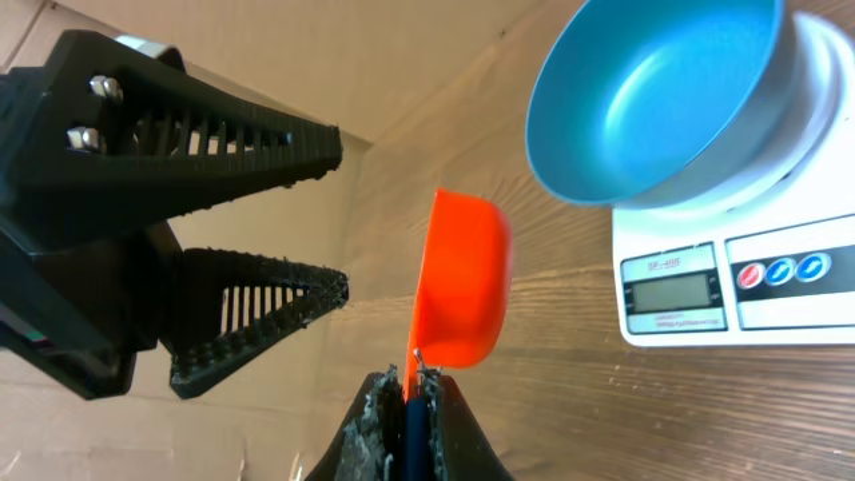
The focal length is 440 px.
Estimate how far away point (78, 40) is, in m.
0.115
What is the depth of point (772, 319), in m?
0.239
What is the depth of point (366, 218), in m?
0.893
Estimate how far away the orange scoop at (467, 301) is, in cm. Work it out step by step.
True span ≈ 2.7 cm
Edge pixels: (416, 292), (505, 308)
Span in the image = √((505 − 416)² + (308 − 292)²) = 90 px
Distance = focal length × true span / span in the image = 440 × 2.7 / 90 = 13.2 cm
